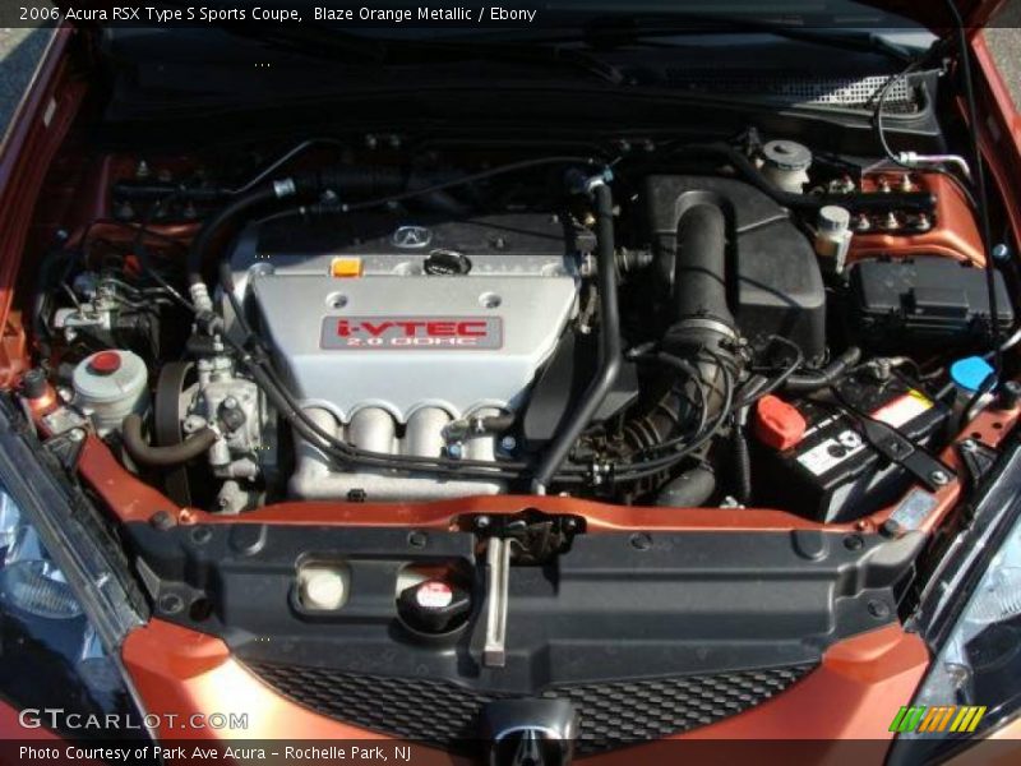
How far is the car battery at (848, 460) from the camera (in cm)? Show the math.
Endpoints: (755, 500), (946, 408)
Real span ≈ 36.4 cm
Apparent span = √((946 - 755)² + (500 - 408)²) = 212 px
Focal length ≈ 1060 px
Depth = focal length × real span / apparent span = 1060 × 36.4 / 212 = 182.0 cm
